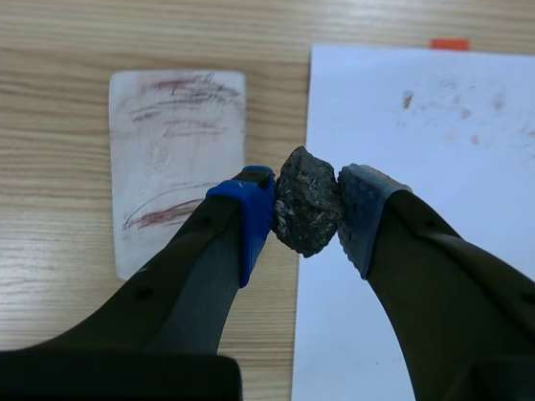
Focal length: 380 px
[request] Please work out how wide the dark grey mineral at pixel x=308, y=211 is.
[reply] Roughly 2.4 cm.
